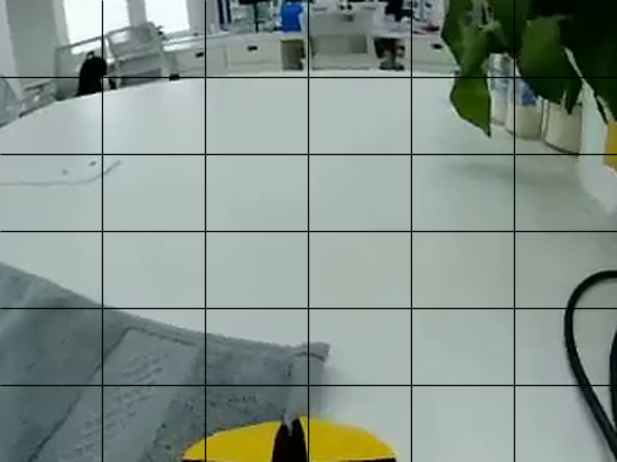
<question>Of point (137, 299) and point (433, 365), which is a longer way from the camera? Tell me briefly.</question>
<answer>Farther: point (137, 299)</answer>
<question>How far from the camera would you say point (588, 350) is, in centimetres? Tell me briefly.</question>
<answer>Maybe 14.3 centimetres.</answer>
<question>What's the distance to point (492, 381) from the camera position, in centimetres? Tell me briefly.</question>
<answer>About 13.9 centimetres.</answer>
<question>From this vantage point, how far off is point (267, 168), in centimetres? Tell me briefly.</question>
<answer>The depth is 33.4 centimetres.</answer>
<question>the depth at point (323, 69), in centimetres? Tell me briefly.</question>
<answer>About 238.9 centimetres.</answer>
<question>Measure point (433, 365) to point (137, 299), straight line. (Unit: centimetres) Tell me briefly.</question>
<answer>I get 15.2 centimetres.</answer>
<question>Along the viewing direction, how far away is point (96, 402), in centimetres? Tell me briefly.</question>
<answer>Looks like 13.5 centimetres.</answer>
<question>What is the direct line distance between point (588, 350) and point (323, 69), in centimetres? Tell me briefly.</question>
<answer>That's roughly 250.7 centimetres.</answer>
